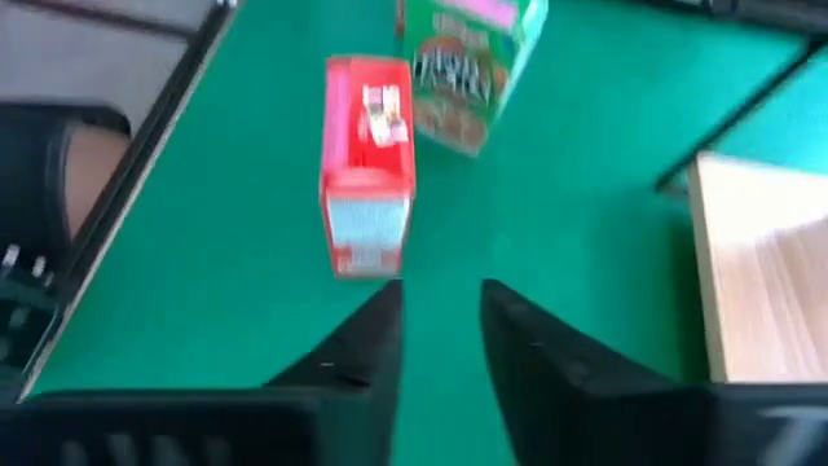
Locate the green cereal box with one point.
(467, 52)
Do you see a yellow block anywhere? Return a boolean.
false
